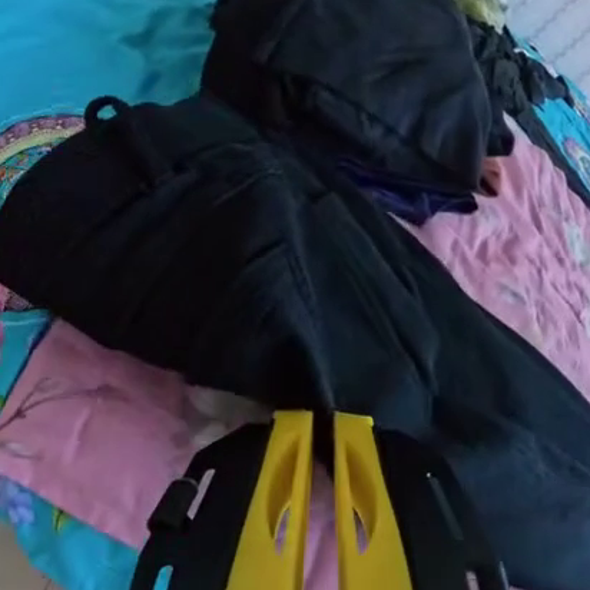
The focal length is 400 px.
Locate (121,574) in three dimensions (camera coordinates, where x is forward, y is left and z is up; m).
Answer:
(0.270, 0.157, -0.226)

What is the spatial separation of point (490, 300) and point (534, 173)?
514mm

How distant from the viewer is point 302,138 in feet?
1.439

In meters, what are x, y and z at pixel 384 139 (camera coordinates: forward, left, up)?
(0.447, -0.096, 0.180)

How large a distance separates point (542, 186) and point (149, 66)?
0.795 meters

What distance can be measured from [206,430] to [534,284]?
558 millimetres

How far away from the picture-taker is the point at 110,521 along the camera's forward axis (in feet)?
0.859

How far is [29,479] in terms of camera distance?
25.5 centimetres

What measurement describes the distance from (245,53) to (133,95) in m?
0.159

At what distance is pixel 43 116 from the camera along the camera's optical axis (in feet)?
1.356

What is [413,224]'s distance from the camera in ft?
1.740

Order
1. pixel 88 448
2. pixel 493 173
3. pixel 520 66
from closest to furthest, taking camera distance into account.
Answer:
pixel 88 448
pixel 493 173
pixel 520 66

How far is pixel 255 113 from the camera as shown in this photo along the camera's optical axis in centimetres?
42.4

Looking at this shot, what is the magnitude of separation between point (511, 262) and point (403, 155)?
10.68 inches

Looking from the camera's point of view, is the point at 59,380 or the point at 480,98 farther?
the point at 480,98

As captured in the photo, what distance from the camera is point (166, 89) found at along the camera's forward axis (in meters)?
0.500

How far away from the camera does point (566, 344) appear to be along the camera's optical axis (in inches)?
22.13

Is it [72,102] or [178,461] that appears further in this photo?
[72,102]

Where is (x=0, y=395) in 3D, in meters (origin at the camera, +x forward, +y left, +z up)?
(0.270, 0.237, -0.064)

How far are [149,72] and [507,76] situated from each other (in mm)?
1062

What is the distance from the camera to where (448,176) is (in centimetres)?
48.4

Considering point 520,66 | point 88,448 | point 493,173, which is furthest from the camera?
point 520,66

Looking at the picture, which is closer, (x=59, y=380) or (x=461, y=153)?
(x=59, y=380)
